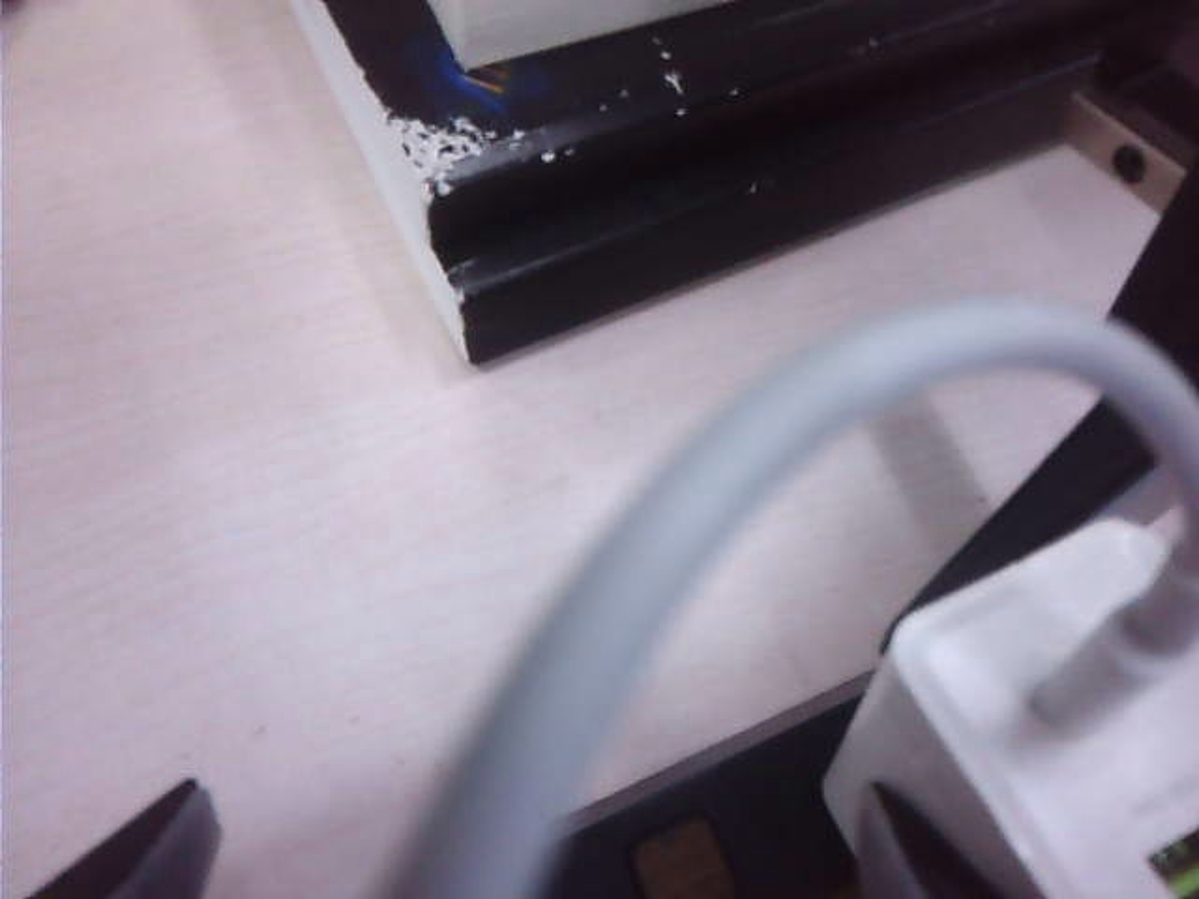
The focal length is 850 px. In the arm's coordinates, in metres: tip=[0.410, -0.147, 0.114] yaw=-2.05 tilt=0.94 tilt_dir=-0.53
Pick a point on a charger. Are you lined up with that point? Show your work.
Charger: at (1029, 748)
Going straight down, the gripper lands at: (534, 814)
Offset right in the picture ~ 0.048 m
Offset up in the picture ~ 0.005 m
Picture right, in the arm's axes = (cos(yaw), sin(yaw)) = (cos(-2.05), sin(-2.05)) = (-0.461, -0.887)
Picture up, in the arm's axes = (-sin(yaw), cos(yaw)) = (0.887, -0.461)
Move = offset right * picture right + offset up * picture up = 0.048 * (-0.461, -0.887) + 0.005 * (0.887, -0.461) = (-0.018, -0.045) m
Goal = tip + move = (0.410, -0.147) + (-0.018, -0.045) = (0.392, -0.192) m
Length of the move = sqrt((-0.018)**2 + (-0.045)**2) = 0.048 m
Lined up (within 0.02 m)? 0.048 >= 0.02, so no
